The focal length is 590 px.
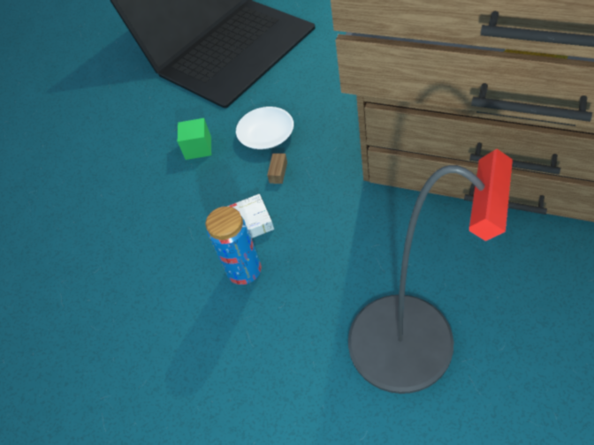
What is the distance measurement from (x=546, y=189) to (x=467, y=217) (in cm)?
14.3

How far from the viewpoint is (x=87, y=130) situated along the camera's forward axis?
1.306 metres

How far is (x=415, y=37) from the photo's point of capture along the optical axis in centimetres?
68.1

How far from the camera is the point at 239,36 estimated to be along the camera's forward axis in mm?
1409

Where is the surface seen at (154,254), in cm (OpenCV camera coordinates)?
(-26.0, 5.9, 108.0)

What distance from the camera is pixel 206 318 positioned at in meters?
0.986

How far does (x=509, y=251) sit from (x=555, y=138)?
0.213 metres

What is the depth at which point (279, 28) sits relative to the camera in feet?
4.616

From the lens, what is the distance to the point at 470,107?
73.9 cm

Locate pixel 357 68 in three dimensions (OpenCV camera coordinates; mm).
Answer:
(78, -199, 752)

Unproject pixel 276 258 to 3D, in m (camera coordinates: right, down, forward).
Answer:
(-0.036, 0.063, 1.036)

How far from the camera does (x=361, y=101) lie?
0.948 meters

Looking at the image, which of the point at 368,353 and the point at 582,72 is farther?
the point at 368,353

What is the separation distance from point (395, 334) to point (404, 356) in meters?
0.038

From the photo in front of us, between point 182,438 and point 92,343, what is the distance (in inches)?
9.37

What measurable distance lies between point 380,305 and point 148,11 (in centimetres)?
85.8

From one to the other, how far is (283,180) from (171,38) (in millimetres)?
496

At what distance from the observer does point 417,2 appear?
643 mm

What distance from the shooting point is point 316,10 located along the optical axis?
1.451m
